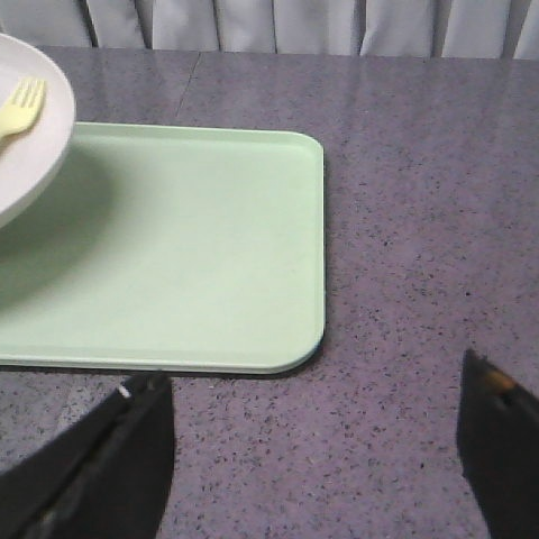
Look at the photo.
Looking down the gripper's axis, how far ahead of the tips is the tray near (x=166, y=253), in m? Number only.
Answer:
0.258
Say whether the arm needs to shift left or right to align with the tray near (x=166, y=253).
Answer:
left
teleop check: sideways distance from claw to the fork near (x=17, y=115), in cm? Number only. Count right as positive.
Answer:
-20.9
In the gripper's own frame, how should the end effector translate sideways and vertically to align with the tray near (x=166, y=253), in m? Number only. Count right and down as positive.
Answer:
(-0.098, 0.060)
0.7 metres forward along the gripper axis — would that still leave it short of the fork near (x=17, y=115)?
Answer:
No
